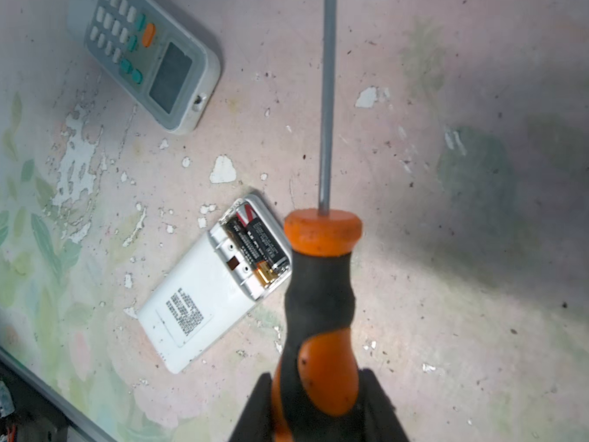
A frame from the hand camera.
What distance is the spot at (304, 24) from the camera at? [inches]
6.4 inches
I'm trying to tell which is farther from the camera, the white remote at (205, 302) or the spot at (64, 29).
the spot at (64, 29)
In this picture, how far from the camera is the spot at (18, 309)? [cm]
32.8 centimeters
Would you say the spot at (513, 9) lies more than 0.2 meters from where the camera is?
no
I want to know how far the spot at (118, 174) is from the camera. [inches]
9.5 inches
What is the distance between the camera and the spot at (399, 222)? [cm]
15.2 centimeters
